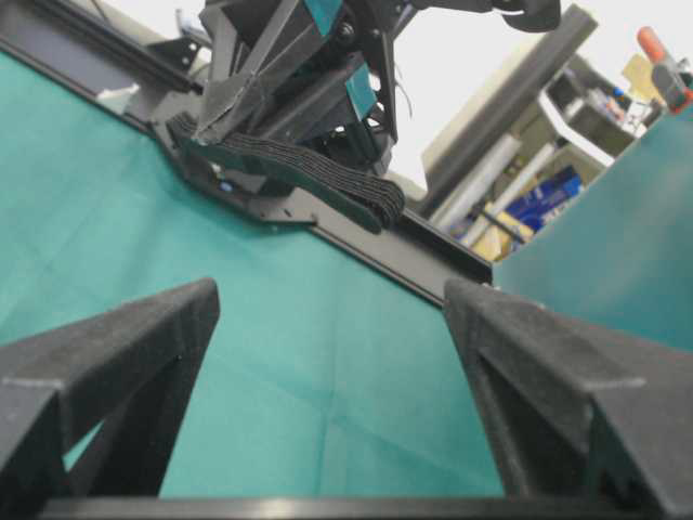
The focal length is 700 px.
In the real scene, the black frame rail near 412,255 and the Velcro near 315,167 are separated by 70.7 centimeters, point to point.
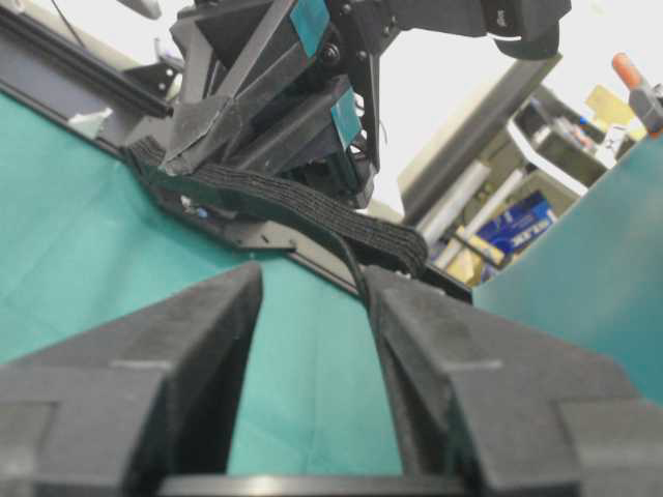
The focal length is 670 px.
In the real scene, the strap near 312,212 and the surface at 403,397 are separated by 6.9 centimeters, point to point.
